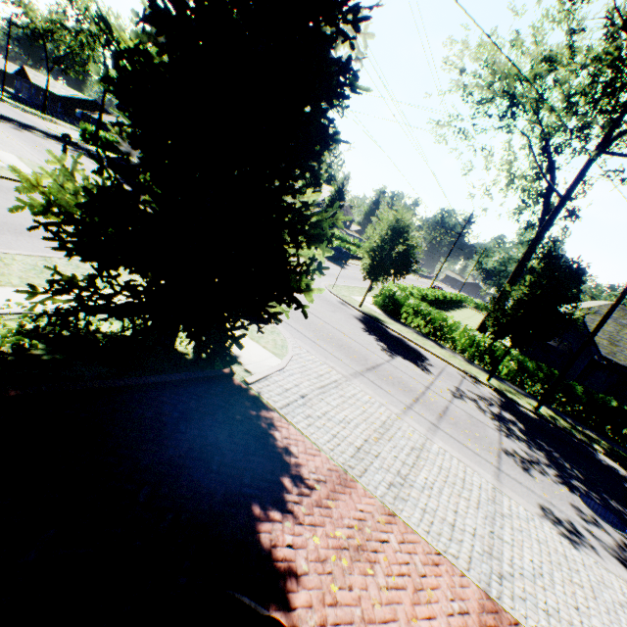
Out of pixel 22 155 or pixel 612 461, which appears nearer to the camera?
pixel 612 461

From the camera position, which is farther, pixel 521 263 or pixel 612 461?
pixel 521 263

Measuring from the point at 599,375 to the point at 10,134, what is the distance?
48552 mm

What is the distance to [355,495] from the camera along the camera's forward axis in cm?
544

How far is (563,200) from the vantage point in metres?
18.0

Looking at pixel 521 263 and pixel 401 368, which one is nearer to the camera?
pixel 401 368

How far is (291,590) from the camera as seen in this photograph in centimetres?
336

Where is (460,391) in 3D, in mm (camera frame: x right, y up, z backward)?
(6210, -3280, -13203)

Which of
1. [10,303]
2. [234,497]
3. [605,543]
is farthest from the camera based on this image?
[605,543]

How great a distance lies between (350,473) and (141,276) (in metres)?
5.54

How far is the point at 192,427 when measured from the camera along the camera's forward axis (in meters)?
4.93

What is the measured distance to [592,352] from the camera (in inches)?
905

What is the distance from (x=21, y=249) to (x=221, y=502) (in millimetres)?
9245

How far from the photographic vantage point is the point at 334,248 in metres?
39.6

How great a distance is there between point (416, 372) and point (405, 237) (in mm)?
8951

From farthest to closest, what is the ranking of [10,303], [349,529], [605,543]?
[605,543] > [10,303] > [349,529]

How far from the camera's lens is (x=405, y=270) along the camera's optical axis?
17.8 m

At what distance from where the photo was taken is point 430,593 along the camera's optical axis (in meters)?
4.27

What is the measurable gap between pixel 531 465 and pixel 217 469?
9.77 metres

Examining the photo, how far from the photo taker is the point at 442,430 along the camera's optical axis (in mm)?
9156

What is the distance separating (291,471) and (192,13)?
692 centimetres

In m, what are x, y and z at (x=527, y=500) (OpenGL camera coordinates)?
(5.23, -4.56, -7.66)

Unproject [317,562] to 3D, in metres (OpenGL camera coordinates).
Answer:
(0.05, -3.05, -3.83)
